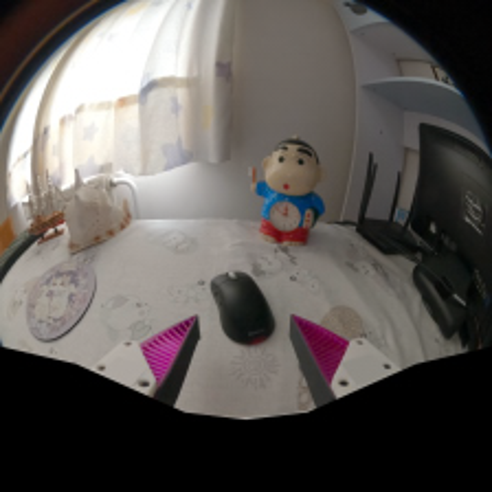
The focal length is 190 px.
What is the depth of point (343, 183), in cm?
66.7
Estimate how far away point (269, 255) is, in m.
0.37
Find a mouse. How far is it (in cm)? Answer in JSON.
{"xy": [247, 317], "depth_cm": 22.0}
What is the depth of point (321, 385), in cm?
6.8
